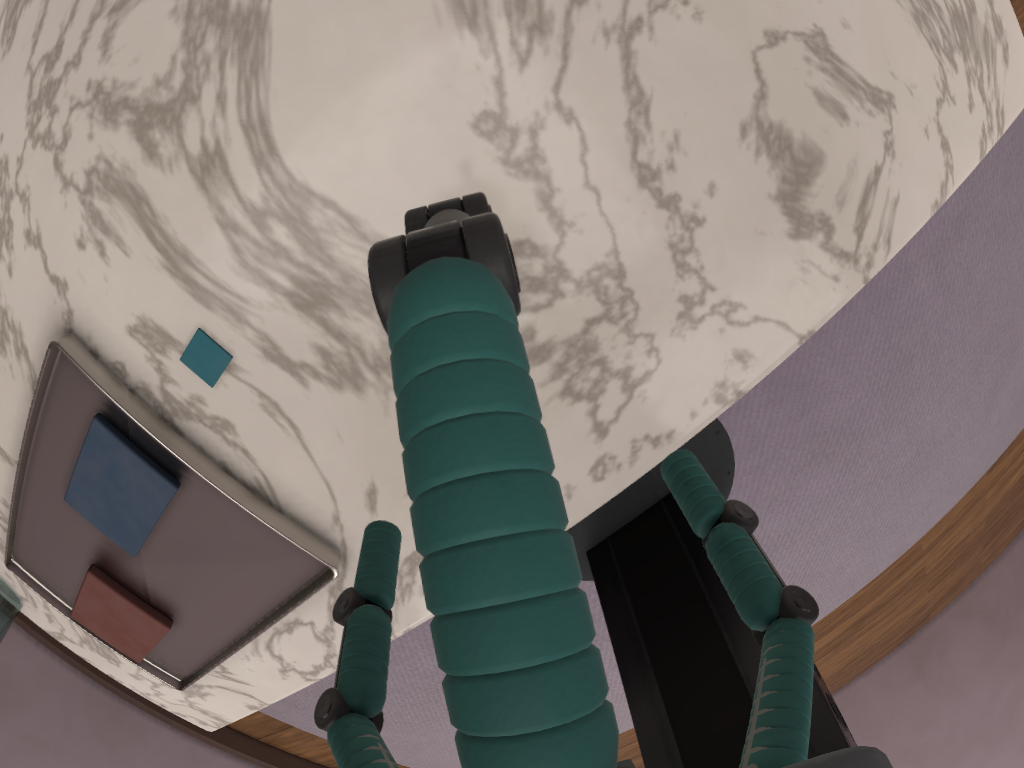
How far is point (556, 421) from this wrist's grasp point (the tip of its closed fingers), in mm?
300

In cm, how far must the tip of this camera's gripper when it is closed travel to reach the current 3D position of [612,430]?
32.5

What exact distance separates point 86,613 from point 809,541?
187.5 centimetres

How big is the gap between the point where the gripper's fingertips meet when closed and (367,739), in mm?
114

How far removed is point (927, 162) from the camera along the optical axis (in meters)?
0.367

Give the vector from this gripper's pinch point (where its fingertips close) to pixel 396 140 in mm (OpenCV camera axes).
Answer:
(-89, -206, 166)

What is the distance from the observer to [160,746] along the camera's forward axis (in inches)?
56.14

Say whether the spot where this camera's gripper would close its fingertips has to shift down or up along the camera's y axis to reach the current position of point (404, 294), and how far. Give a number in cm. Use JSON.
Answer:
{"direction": "up", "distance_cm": 2.6}

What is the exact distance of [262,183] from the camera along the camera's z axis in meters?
0.343

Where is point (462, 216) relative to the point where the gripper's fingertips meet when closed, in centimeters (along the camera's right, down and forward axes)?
(-0.9, -4.7, -8.9)

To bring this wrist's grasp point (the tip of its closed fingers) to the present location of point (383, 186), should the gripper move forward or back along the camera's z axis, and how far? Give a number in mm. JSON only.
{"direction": "forward", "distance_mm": 182}

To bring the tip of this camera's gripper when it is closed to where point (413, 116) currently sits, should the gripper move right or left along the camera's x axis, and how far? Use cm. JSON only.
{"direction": "left", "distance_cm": 7.6}

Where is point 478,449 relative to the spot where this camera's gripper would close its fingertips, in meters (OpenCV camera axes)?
(-0.003, -0.010, -0.131)

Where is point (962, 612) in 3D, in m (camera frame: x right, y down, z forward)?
(2.792, 1.416, 1.871)

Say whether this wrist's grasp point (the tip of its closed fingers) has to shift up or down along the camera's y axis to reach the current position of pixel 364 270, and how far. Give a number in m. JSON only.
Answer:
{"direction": "up", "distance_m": 0.110}

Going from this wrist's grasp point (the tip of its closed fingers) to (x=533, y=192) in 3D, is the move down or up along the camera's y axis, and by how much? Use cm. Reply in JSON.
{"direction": "up", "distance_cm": 16.9}

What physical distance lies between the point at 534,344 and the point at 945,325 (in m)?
1.367

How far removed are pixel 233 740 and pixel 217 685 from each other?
5.740 ft

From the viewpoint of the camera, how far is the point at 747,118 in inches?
13.77

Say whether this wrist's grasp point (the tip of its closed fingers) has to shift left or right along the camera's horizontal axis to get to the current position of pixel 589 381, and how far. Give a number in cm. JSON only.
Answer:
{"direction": "right", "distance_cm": 7.3}
